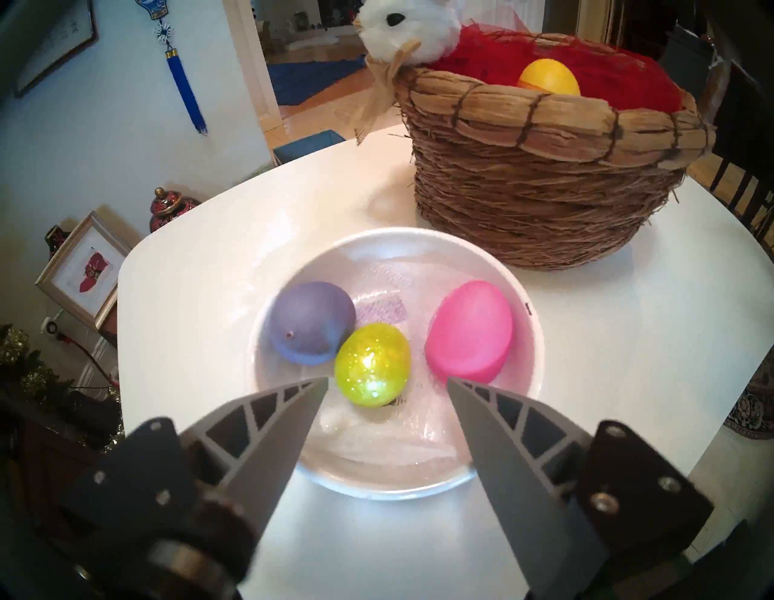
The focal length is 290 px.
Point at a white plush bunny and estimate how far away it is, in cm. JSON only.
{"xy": [391, 24], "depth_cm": 14.2}
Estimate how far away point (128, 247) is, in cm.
94.3
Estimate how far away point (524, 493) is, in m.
0.064
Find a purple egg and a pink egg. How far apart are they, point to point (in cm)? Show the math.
Purple egg: pixel (313, 315), depth ≈ 13.5 cm
Pink egg: pixel (471, 326), depth ≈ 13.2 cm
Difference across the image ≈ 7.3 cm
Depth difference = 13.5 - 13.2 = 0.3 cm
Straight-line distance = √(difference across the image² + depth difference²) = √(7.3² + 0.3²) = 7.3 cm
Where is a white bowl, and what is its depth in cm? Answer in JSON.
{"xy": [407, 451], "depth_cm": 12.3}
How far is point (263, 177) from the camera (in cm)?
33.0
